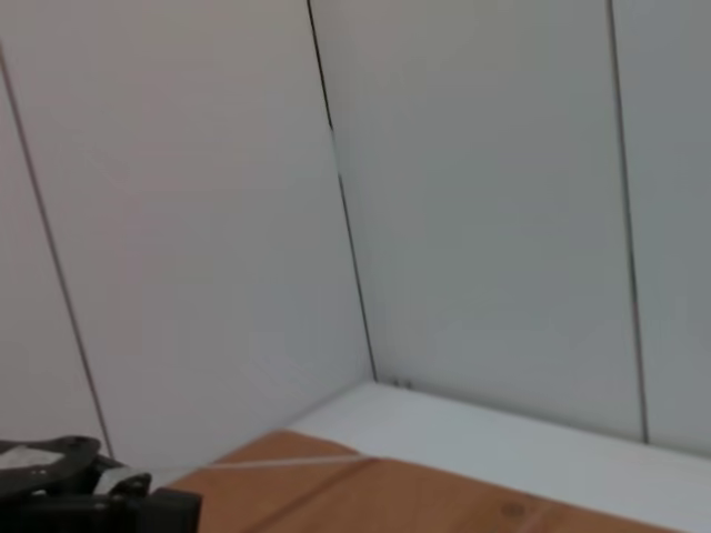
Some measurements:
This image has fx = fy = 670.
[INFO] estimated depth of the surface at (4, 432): 61 centimetres.
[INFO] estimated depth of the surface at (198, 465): 76 centimetres.
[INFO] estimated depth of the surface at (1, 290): 60 centimetres.
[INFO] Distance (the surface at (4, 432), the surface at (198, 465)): 21 centimetres.
